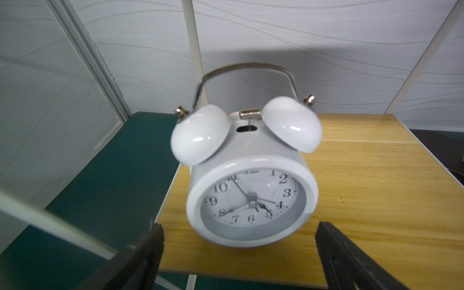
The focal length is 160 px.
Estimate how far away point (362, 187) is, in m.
0.164
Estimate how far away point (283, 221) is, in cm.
11.3
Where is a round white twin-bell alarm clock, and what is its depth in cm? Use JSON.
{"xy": [253, 192], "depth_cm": 10.2}
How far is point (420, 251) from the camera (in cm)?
12.5
